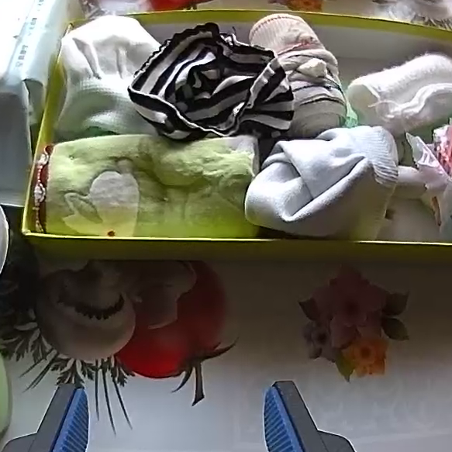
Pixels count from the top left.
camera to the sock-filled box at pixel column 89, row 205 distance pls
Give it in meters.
0.226m
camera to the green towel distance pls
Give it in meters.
0.226m
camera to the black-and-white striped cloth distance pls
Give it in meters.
0.229m
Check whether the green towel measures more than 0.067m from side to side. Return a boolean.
false
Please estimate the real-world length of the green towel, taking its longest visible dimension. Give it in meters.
0.102m
